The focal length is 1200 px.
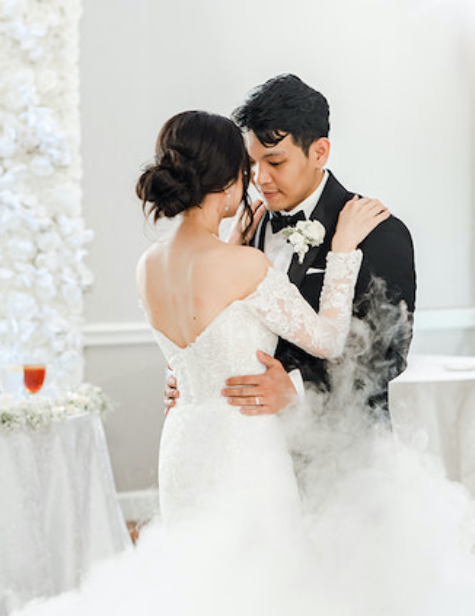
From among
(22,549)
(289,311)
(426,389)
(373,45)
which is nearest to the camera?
(289,311)

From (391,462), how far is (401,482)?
0.57 ft

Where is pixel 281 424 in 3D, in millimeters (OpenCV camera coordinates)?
(91, 238, 2454)

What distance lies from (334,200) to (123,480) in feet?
11.2

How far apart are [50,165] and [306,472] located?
3.04m

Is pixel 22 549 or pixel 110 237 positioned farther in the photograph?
pixel 110 237

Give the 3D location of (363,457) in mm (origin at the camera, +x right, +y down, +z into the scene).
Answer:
(267, 316, 2524)

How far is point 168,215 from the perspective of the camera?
2373mm

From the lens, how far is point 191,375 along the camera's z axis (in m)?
2.44

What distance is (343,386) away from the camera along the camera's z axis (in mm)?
2477

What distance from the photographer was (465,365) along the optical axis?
17.4 ft

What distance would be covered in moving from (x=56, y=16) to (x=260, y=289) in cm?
326

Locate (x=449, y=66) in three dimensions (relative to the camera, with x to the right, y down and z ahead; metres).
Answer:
(1.11, -1.25, 6.39)

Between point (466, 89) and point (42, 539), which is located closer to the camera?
point (42, 539)

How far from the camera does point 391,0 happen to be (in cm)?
624

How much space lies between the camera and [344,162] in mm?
6194

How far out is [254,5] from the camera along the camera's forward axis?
590 cm

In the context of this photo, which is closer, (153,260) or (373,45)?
(153,260)

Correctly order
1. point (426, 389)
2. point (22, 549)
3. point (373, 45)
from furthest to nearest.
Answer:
point (373, 45) > point (426, 389) > point (22, 549)

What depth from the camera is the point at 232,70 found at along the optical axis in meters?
5.86

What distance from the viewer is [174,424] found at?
249cm

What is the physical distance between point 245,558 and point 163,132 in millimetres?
852

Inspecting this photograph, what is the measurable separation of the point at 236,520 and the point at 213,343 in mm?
361
